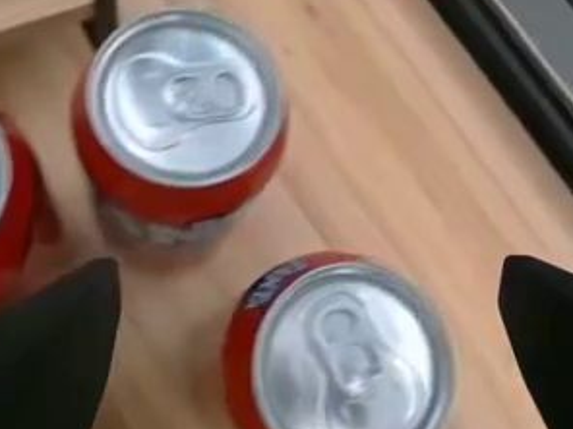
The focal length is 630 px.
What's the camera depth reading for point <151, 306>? ~27.1 centimeters
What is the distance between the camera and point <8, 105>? ~27.8 centimeters
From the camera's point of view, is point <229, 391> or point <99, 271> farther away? point <229, 391>
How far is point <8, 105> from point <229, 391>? ~18.4 centimeters
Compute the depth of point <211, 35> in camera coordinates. ~17.6 centimeters
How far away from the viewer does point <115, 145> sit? ~16.1 centimeters
